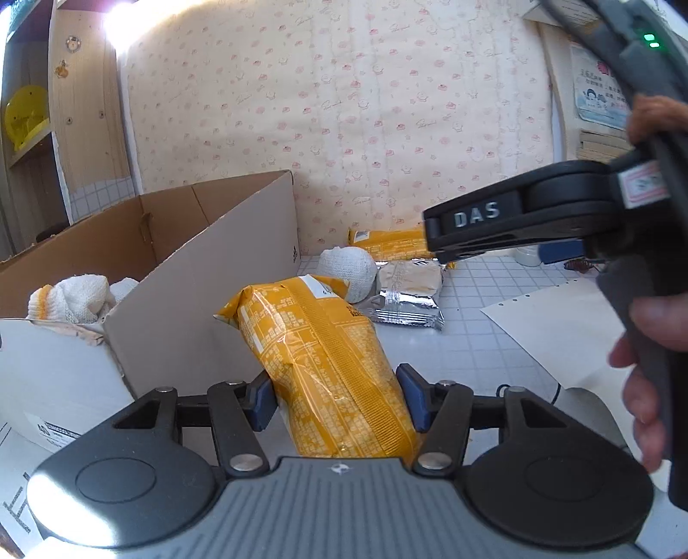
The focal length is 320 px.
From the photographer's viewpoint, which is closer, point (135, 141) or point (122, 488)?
point (122, 488)

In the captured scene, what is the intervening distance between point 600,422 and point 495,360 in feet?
0.318

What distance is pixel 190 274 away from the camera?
13.6 centimetres

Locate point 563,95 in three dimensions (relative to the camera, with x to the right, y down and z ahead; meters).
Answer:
(0.250, -0.219, 0.240)

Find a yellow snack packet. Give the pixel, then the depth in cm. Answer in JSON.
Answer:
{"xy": [327, 366], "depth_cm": 11.7}

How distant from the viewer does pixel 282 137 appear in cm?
34.4

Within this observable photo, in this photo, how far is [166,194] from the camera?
362 mm

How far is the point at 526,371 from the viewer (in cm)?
20.0

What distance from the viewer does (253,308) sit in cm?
14.0

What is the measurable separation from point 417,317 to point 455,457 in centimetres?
20.7

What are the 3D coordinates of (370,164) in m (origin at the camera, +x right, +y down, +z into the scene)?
(0.035, -0.146, 0.346)

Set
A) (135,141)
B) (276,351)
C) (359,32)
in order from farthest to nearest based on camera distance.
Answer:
(135,141) → (359,32) → (276,351)

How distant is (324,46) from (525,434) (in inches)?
15.09

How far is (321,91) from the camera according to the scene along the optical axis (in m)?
0.310

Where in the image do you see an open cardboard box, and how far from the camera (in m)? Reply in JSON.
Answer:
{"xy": [207, 275], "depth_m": 0.153}

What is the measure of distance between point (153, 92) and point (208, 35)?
0.371ft

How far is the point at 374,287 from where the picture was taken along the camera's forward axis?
0.302 metres

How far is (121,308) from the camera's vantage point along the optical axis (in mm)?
88

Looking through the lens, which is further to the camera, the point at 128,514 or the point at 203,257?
the point at 203,257
